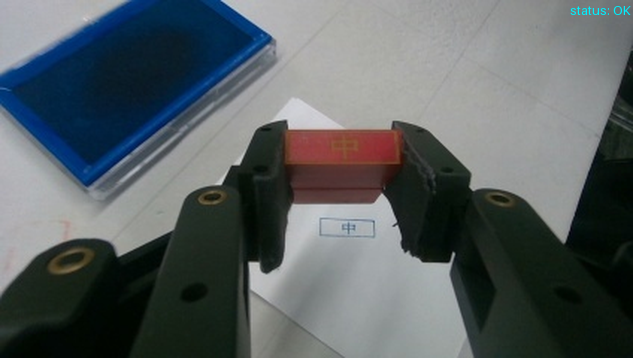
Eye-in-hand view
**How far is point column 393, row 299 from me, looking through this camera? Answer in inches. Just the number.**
6.4

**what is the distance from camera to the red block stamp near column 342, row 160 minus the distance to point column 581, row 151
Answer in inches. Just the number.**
-5.1

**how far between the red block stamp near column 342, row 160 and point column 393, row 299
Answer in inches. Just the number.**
4.3

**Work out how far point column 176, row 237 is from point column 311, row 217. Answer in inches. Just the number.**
4.6

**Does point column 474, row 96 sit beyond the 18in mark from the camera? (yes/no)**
no

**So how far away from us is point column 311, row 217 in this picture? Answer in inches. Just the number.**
6.8

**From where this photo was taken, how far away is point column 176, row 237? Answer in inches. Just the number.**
2.4

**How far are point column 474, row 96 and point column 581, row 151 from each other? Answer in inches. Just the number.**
3.1

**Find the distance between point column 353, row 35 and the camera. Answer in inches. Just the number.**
9.0

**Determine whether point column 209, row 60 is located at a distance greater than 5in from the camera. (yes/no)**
yes

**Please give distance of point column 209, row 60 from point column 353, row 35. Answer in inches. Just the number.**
4.0

